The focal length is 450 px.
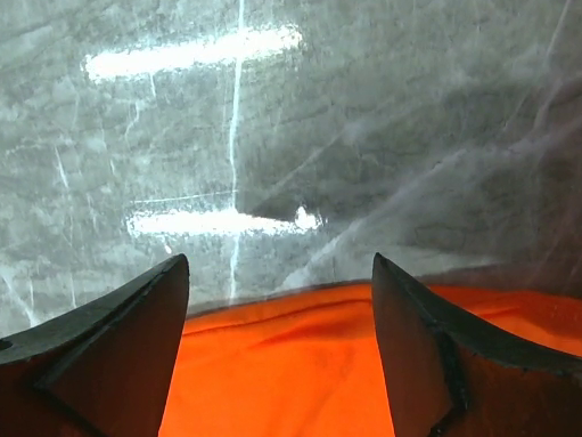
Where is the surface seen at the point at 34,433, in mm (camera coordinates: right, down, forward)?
(-37, 31, 64)

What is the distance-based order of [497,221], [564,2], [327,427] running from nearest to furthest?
[564,2] → [497,221] → [327,427]

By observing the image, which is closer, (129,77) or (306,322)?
(129,77)

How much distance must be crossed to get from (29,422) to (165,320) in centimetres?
6.1

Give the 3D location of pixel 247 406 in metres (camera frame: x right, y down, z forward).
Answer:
(-0.020, 0.088, 0.211)

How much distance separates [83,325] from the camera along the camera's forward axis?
0.289 feet

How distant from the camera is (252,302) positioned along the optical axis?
187 mm

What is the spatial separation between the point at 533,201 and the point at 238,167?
100mm

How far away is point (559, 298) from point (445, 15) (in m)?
0.103

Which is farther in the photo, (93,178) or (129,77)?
(93,178)

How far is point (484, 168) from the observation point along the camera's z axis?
0.143 m

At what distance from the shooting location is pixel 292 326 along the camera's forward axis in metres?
0.186

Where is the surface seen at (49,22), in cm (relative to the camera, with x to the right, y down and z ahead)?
(-8.6, -7.0, 15.7)

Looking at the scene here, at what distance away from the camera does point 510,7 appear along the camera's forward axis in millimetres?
124

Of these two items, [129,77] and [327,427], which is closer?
[129,77]

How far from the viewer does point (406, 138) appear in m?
0.145

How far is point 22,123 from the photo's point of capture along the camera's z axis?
178 mm

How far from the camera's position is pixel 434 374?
0.267ft

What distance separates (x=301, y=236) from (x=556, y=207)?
86 mm

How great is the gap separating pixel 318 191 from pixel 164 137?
0.060 meters

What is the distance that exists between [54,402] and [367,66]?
0.392ft

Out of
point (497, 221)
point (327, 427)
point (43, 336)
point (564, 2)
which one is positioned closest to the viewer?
point (43, 336)

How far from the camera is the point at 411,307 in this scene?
9.8 centimetres
